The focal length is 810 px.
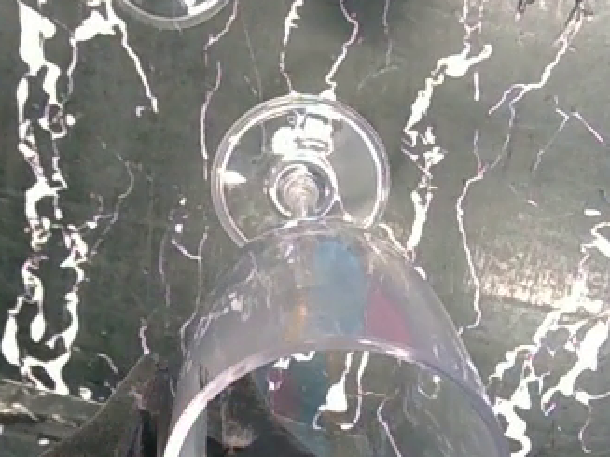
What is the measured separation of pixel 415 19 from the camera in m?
0.355

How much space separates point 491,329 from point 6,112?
0.831 feet

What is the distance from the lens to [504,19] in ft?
1.150

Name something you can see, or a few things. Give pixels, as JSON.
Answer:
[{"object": "clear wine glass", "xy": [316, 329]}]

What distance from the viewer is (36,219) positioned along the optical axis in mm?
398

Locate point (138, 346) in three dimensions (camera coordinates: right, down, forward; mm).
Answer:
(-85, 60, 406)

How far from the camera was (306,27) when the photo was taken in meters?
0.361

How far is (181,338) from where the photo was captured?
0.401 m

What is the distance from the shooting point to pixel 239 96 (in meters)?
0.371

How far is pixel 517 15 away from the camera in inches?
13.78

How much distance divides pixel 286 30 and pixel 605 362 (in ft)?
0.681

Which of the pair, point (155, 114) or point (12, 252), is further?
point (12, 252)

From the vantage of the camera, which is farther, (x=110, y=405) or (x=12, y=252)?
(x=12, y=252)

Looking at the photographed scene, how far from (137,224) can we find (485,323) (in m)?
0.172

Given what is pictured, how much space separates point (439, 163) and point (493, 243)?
0.044 meters

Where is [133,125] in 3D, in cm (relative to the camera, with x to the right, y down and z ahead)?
(-8.2, -4.8, 38.1)

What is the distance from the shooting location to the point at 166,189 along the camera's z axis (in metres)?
0.386

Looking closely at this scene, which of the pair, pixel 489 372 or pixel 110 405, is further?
pixel 489 372
